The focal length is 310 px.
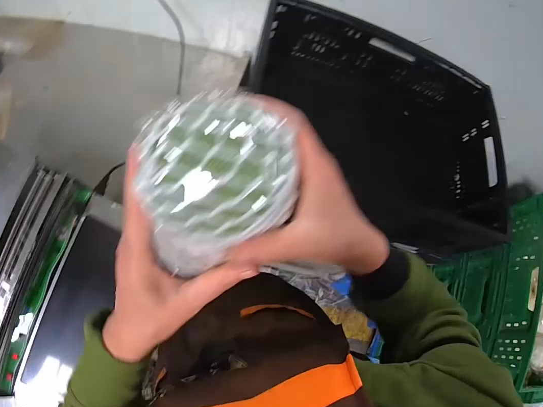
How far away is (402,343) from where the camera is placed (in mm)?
316

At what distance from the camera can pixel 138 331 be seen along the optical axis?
0.725ft

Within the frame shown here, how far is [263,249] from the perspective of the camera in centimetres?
20.8

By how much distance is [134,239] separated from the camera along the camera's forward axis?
0.209m

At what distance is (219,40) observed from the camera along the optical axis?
0.791 m

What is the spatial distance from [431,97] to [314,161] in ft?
2.230

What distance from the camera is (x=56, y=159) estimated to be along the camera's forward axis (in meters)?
0.723

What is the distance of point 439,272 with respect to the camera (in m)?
1.201

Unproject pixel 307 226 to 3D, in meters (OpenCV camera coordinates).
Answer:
(0.027, 0.017, 0.227)

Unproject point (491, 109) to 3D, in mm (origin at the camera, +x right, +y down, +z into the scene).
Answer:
(571, -223, 621)

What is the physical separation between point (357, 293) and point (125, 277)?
25.0 centimetres

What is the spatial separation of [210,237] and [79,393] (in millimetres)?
239

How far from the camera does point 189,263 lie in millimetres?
222

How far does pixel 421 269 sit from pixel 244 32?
2.415 ft

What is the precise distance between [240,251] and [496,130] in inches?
28.91

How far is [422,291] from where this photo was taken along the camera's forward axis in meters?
0.311

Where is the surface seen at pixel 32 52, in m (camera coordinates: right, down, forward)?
(-0.718, -0.479, 0.673)
